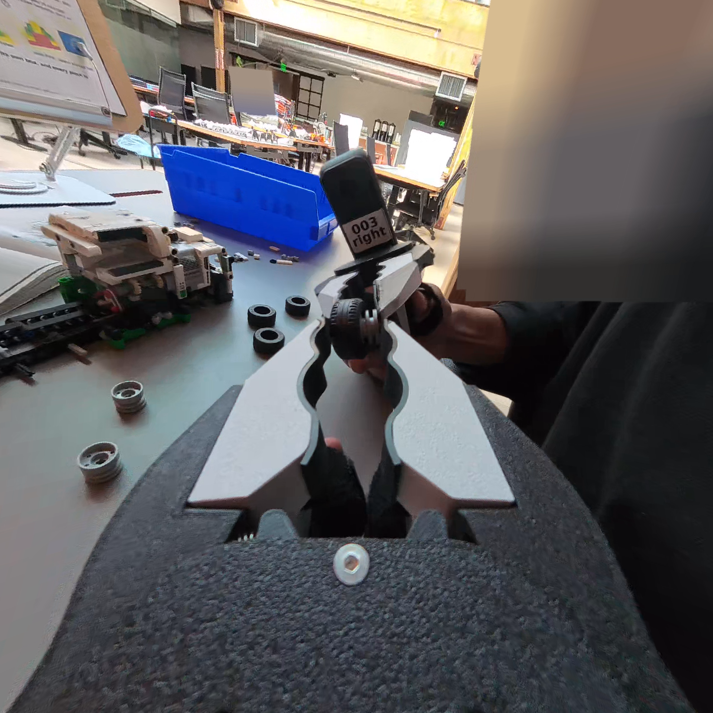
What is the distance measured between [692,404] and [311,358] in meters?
0.232

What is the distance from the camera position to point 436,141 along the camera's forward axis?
3583 millimetres

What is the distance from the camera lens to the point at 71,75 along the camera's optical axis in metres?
0.421

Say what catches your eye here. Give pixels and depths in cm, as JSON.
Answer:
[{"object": "black tyre", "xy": [345, 320], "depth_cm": 13.8}, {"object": "grey table", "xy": [193, 386], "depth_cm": 23.9}, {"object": "partly built Lego truck", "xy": [135, 266], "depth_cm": 24.6}, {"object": "blue bin", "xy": [247, 197], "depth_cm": 51.3}]

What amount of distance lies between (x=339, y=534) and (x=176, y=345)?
0.705 feet

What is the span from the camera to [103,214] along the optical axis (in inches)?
9.73

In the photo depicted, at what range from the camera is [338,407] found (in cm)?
25.7

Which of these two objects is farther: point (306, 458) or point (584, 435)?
point (584, 435)

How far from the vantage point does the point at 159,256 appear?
0.257 metres

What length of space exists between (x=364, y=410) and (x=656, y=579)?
0.205 meters

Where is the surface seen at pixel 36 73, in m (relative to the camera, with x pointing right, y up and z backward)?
(-0.417, 0.369, -0.391)

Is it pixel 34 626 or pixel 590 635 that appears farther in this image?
pixel 34 626

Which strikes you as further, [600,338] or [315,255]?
[315,255]

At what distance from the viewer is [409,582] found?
48 mm

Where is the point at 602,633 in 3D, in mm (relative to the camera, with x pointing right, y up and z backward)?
(37, -42, -45)

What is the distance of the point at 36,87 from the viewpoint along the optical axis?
38.9 cm

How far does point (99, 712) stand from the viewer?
3.6cm
